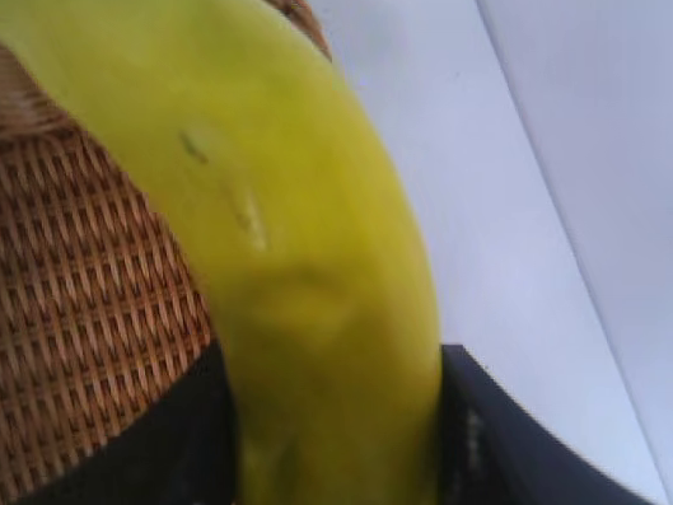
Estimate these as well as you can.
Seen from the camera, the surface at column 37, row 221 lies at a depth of 9.2 in.
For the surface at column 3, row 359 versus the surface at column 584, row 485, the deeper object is the surface at column 3, row 359.
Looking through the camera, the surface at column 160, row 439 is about 3.3 in away.
